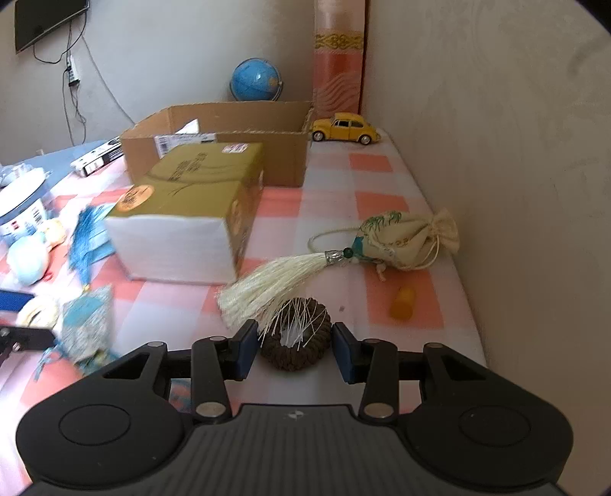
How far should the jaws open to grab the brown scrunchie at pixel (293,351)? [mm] 33 mm
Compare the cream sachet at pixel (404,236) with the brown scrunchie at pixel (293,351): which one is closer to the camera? the brown scrunchie
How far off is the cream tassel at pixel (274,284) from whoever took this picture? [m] 0.185 m
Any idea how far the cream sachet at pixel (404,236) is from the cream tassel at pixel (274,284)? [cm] 10.1 cm
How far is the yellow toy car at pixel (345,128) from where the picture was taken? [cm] 40.2 cm
